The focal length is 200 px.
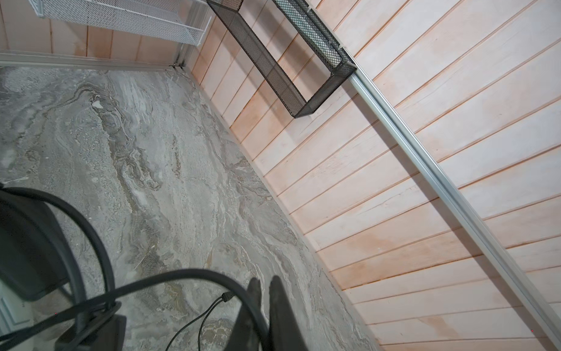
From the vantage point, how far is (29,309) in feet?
0.790

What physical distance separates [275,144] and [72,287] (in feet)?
1.837

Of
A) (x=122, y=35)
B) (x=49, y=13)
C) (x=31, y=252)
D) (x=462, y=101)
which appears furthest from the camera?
(x=122, y=35)

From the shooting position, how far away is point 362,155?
53.3cm

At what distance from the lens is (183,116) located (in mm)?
564

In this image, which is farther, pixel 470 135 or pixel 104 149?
pixel 470 135

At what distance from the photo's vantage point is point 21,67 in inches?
14.07

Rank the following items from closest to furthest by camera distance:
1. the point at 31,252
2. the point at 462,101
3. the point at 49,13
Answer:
the point at 31,252 < the point at 49,13 < the point at 462,101

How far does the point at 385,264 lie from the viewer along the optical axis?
59.0cm

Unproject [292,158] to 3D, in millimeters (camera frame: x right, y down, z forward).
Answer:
(31, -50, 628)

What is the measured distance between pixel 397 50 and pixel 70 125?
673 millimetres

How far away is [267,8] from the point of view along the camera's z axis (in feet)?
1.721

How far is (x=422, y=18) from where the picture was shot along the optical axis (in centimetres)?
40.5

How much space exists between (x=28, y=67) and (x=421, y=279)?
39.10 inches

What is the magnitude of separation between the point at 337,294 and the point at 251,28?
2.500 feet

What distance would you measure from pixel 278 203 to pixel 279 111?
0.265m

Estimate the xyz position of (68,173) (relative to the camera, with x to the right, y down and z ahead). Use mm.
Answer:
(-376, -3, 331)

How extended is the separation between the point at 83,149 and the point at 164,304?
312 mm

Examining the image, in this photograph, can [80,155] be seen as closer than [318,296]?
Yes

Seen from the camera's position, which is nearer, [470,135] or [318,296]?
[470,135]

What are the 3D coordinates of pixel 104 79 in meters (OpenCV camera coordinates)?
(-0.429, -0.219, 0.458)

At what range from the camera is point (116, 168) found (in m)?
0.387

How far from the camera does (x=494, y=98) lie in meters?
0.399
